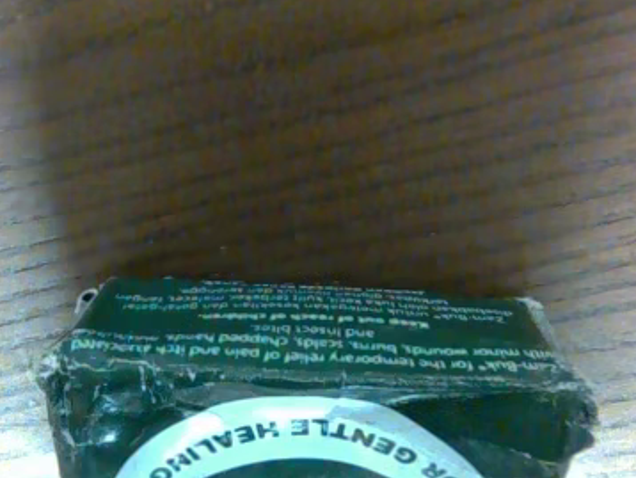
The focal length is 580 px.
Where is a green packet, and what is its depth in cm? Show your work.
Pixel: (320, 434)
Endpoints: (57, 451), (570, 456)
Size in pixels = √((570 - 57)² + (456 - 451)²) = 513 px
Real size ≈ 5.9 cm
Depth = focal length × real size / size in pixels = 580 × 5.9 / 513 = 6.7 cm
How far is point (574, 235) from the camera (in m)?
0.081
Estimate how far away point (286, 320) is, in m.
0.072
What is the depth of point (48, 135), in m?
0.076
